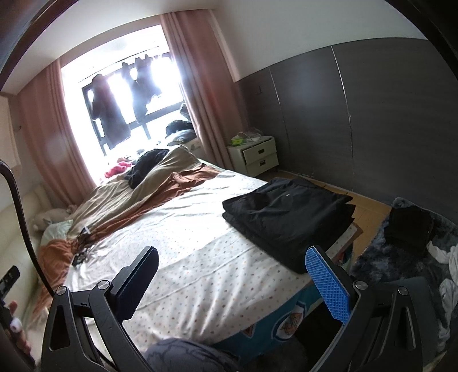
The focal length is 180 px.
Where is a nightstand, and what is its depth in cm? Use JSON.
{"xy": [252, 158], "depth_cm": 167.9}
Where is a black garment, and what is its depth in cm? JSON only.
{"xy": [286, 216], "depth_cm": 44.8}
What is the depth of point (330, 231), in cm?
38.5
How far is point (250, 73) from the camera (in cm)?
154.3
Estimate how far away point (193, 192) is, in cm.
101.0
